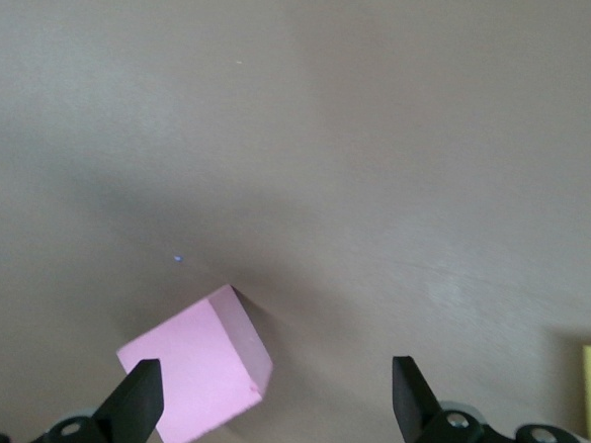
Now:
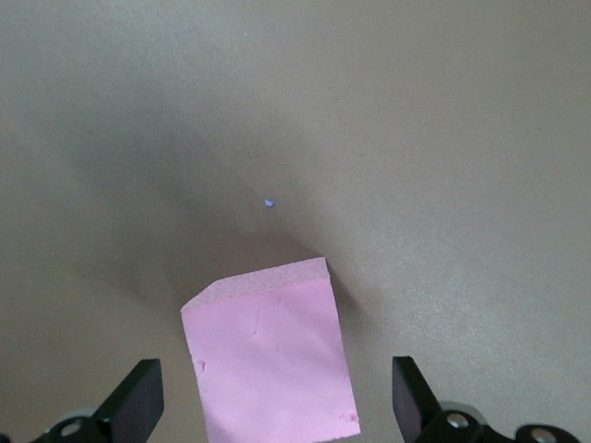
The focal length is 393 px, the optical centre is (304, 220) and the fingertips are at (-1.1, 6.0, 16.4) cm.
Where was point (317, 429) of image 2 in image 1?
[232, 405]
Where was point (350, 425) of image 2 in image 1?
[253, 395]
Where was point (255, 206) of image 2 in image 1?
[169, 263]
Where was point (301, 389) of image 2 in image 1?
[212, 380]
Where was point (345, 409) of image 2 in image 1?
[246, 384]
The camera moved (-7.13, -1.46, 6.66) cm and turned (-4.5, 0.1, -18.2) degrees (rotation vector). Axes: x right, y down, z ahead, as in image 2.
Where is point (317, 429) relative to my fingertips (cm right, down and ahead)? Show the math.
Match in image 1: (232, 405)
Lens distortion: small
Without the rotation = (232, 405) rotated by (4.5, -0.1, 18.2) degrees = (186, 339)
Parallax in x = 186 - 317 = -131 px
Pixels from centre = 186 - 304 = -118 px
Depth = (focal length * move right - pixels from centre * move ahead) / parallax = (393 * (-7.13) - (-118) * 6.66) / (-131) = (-2802.09 - (-785.88)) / (-131) = -2016.21 / (-131) = 15.4 cm
Right of the camera = (x - centre x) * depth / focal length = (317 - 304) * 15.4 / 393 = 0.5 cm
Down from the camera = (y - centre y) * depth / focal length = (429 - 220) * 15.4 / 393 = 8.2 cm
Offset = (right, down, depth) - fingertips = (0.5, 8.2, 15.4) - (-1.1, 6.0, 16.4) = (1.6, 2.2, -1.0) cm
Between the fingers? no
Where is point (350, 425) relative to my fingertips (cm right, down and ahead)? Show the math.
Match in image 1: (253, 395)
Lens distortion: small
Without the rotation = (253, 395) rotated by (4.5, -0.1, 18.2) degrees = (208, 336)
Parallax in x = 208 - 350 = -142 px
Pixels from centre = 208 - 304 = -96 px
Depth = (focal length * move right - pixels from centre * move ahead) / parallax = (393 * (-7.13) - (-96) * 6.66) / (-142) = (-2802.09 - (-639.36)) / (-142) = -2162.73 / (-142) = 15.2 cm
Right of the camera = (x - centre x) * depth / focal length = (350 - 304) * 15.2 / 393 = 1.8 cm
Down from the camera = (y - centre y) * depth / focal length = (425 - 220) * 15.2 / 393 = 7.9 cm
Offset = (right, down, depth) - fingertips = (1.8, 7.9, 15.2) - (-1.1, 6.0, 16.4) = (2.9, 1.9, -1.2) cm
Between the fingers? no
